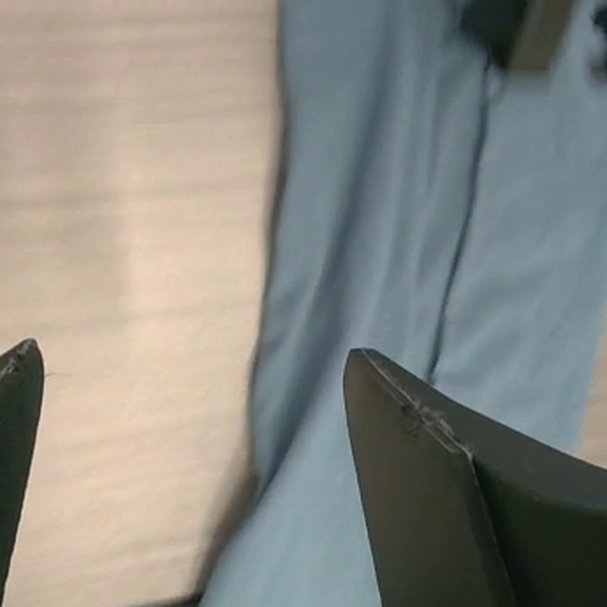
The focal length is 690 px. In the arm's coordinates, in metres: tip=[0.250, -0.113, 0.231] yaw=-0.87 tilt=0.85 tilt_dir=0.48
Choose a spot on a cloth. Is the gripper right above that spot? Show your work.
Cloth: at (449, 224)
Where the gripper would land: (101, 286)
Gap right in the picture ≈ 0.205 m
Gap up in the picture ≈ 0.034 m
Picture right, in the arm's axes = (cos(yaw), sin(yaw)) = (cos(-0.87), sin(-0.87)) = (0.645, -0.764)
Picture up, in the arm's axes = (-sin(yaw), cos(yaw)) = (0.764, 0.645)
Move = gap right × picture right + gap up × picture up = 0.205 × (0.645, -0.764) + 0.034 × (0.764, 0.645) = (0.158, -0.135) m
New position = tip + move = (0.250, -0.113) + (0.158, -0.135) = (0.408, -0.248) m
Distance to move = √(0.158² + (-0.135)²) = 0.208 m
Lined up (within 0.02 m)? 0.208 ≥ 0.02, so no
